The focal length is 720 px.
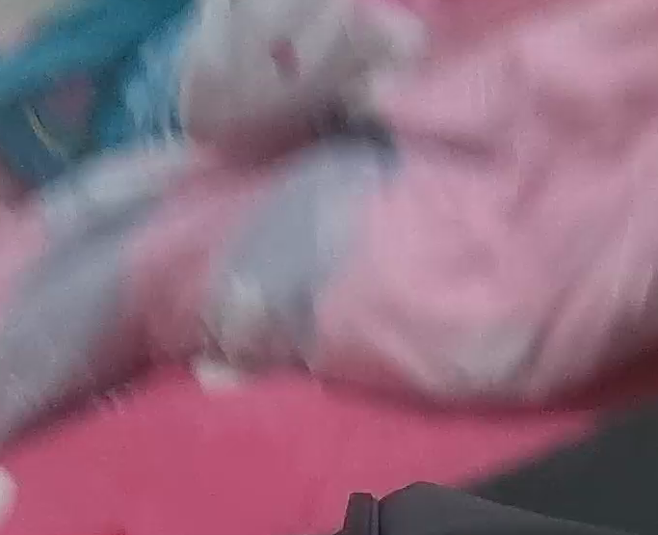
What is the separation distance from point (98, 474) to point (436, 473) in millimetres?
248

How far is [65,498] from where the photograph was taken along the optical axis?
446 millimetres

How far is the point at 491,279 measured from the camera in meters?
0.370

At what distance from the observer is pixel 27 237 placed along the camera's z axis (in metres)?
0.662

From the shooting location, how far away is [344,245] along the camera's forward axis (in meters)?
0.453

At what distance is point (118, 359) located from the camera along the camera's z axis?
55.8 cm

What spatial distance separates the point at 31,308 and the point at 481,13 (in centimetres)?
41.2

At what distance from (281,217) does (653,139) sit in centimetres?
27.6

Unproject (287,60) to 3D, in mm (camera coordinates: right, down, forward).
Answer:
(-34, -163, 550)

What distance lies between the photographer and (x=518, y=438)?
1.083 feet

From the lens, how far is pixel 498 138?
422mm

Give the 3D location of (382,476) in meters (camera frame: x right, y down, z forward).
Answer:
(0.027, 0.104, 0.348)

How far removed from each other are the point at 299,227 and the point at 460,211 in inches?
4.91

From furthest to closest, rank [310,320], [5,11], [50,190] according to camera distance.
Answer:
[5,11] > [50,190] > [310,320]

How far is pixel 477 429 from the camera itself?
13.73 inches

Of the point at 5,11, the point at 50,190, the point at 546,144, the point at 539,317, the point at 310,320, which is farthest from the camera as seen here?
the point at 5,11

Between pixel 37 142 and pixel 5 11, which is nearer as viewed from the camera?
pixel 37 142

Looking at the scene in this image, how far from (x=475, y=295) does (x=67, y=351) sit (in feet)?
1.097

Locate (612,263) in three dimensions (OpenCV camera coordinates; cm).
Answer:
(12.5, -0.4, 30.3)

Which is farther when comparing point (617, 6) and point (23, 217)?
point (23, 217)

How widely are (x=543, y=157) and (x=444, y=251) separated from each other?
0.077 m

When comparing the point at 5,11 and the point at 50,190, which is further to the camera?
the point at 5,11

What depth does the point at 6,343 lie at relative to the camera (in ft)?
1.782
